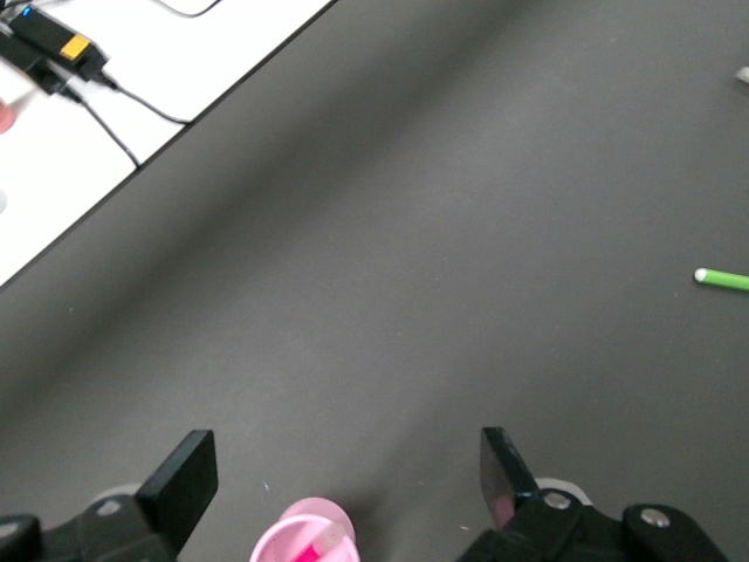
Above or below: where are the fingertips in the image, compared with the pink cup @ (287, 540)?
above
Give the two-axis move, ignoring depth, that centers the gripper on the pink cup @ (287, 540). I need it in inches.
left: 2.8, then down: 7.2
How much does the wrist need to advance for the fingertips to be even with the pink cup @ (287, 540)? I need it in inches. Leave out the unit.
8.6
